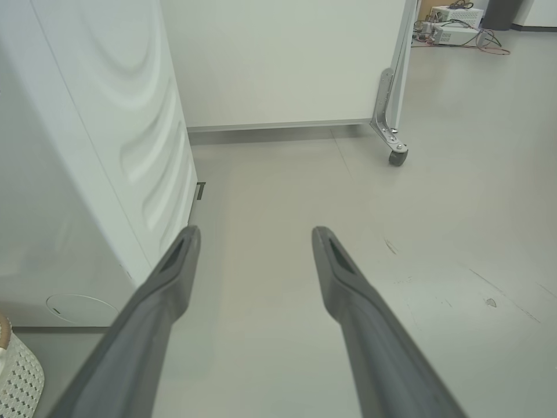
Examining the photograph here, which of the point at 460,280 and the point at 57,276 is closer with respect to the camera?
the point at 57,276

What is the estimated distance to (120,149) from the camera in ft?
1.178

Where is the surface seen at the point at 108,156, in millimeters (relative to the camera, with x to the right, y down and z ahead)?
(-203, -63, 323)

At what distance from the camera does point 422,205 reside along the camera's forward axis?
0.785 m

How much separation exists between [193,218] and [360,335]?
0.707 m

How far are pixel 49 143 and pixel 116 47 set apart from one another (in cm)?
19.8

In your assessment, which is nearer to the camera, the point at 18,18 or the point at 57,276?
the point at 18,18

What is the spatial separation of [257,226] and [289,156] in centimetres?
37.5

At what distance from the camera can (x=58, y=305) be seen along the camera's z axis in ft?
1.271

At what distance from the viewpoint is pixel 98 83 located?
0.311 metres

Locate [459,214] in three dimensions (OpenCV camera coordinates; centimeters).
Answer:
(44.0, 1.5, 75.7)

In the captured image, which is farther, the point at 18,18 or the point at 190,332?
the point at 190,332

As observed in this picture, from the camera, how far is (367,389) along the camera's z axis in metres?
0.067

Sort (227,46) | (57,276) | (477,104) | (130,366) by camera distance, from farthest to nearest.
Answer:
(477,104) → (227,46) → (57,276) → (130,366)

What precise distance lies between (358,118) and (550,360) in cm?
82.4

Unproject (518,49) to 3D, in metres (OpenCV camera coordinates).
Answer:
(1.817, -1.211, 2.413)

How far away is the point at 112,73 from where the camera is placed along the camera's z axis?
34.8 cm

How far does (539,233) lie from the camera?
2.312 ft

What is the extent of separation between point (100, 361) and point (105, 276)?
35.9 centimetres

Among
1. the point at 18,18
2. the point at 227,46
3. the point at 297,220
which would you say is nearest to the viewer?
the point at 18,18

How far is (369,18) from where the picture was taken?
0.875 m

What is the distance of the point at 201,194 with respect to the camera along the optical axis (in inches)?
32.61

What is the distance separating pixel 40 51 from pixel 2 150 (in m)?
0.093
